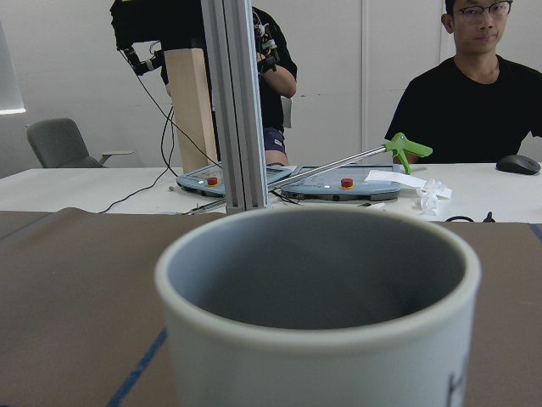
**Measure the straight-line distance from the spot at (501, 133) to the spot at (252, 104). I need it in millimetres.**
I'd say 1090mm.

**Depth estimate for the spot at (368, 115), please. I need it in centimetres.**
It's 239.3cm away.

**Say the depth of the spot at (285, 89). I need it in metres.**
Somewhere near 1.656m.

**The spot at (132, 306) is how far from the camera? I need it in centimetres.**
It's 43.1cm away.

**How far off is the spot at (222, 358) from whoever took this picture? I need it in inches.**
3.5in from the camera.

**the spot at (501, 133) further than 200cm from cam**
No.

